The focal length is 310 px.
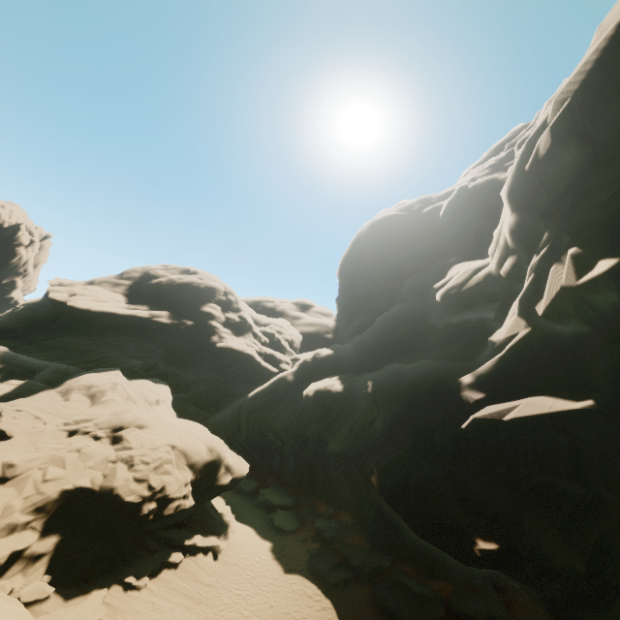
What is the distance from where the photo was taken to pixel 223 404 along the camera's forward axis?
4872 cm

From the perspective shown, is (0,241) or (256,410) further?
(0,241)

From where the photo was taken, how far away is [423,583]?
19781mm

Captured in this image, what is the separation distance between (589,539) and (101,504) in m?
22.5

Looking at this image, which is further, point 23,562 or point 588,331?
point 588,331

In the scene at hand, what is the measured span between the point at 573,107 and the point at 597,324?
1096cm

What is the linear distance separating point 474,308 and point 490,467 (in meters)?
14.5

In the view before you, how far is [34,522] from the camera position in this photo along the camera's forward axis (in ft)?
46.5

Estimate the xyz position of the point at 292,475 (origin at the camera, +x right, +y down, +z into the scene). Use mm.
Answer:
(-2004, 18465, 34656)

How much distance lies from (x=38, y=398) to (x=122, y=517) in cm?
1226

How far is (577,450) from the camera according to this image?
14.6 m

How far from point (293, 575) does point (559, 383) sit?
20.2 m

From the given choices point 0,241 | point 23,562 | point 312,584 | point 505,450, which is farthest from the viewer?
point 0,241

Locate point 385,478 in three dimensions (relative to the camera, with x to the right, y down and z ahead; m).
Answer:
(5.21, 11.67, 21.53)

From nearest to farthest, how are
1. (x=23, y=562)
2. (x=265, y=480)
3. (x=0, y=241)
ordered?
1. (x=23, y=562)
2. (x=265, y=480)
3. (x=0, y=241)

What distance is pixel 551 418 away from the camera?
14891 millimetres

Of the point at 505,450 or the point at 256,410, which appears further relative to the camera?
the point at 256,410

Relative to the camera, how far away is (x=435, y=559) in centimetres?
2106

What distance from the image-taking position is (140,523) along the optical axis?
16.7 m

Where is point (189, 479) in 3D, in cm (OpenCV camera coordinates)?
(-789, 1106, 2028)

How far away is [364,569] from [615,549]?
14424 millimetres

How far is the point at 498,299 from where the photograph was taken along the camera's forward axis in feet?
83.8

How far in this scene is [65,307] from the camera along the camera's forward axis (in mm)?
31281
